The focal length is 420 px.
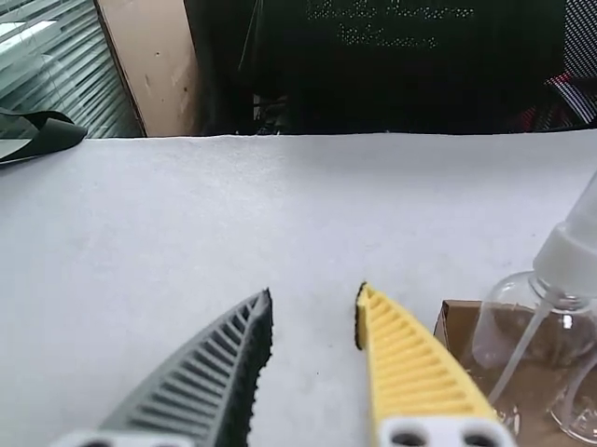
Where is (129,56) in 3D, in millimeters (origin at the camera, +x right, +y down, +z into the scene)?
(-361, -356, 899)

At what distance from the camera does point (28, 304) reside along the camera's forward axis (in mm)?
295

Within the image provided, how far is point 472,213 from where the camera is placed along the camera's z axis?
33.8cm

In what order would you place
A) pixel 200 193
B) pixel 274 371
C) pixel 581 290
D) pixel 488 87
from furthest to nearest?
pixel 488 87
pixel 200 193
pixel 274 371
pixel 581 290

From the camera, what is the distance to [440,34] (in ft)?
1.535

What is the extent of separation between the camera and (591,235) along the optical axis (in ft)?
0.438

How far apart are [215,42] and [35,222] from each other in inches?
45.32

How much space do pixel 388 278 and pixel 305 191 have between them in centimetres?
12.0

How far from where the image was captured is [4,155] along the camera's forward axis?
1.380ft

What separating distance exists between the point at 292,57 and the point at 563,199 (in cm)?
34.8

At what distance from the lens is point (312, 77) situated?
540mm

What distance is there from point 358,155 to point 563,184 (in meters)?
0.178

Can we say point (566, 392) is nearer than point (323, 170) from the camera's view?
Yes

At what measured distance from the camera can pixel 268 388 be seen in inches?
9.39

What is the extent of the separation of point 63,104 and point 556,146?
76.1 centimetres

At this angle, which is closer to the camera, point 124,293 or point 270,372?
point 270,372

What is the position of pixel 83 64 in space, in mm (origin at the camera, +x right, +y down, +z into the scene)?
(-401, -296, 786)

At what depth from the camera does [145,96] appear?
37.97 inches

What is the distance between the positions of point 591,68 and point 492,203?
30.4 centimetres

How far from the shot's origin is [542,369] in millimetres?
168

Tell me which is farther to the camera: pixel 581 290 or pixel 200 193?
pixel 200 193

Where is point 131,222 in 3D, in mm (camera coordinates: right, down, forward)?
(-143, -1, 358)

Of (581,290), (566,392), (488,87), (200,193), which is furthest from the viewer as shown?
(488,87)
